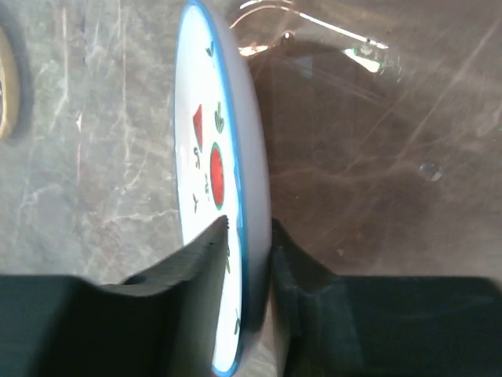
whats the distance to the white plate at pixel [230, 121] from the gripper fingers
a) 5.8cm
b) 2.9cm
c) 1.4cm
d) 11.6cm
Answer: a)
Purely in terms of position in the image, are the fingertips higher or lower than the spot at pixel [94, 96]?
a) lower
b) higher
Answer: a)
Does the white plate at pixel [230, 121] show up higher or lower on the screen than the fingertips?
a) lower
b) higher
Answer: b)
